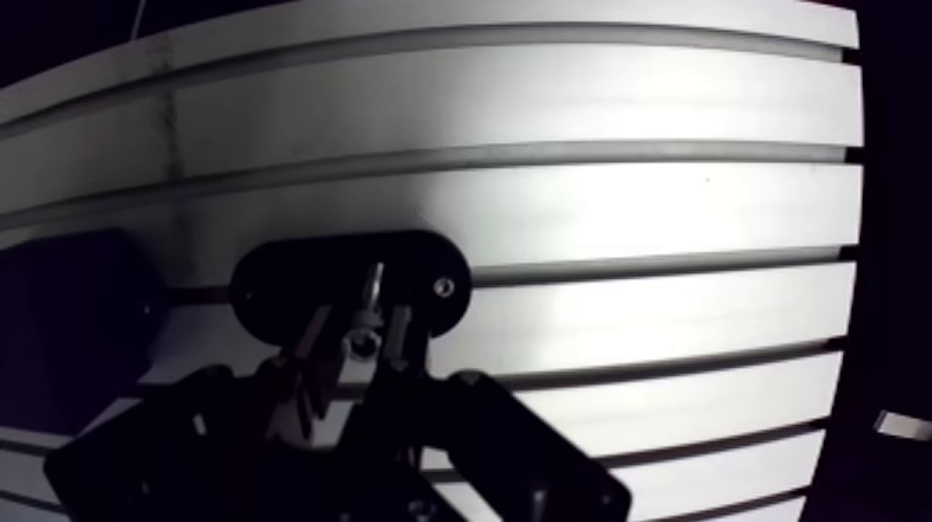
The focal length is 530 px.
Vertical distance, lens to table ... 215 millimetres.
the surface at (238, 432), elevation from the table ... 125 millimetres.
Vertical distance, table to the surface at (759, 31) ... 0 millimetres.
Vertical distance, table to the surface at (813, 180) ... 0 millimetres.
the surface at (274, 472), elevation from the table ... 136 millimetres.
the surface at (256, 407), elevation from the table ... 114 millimetres.
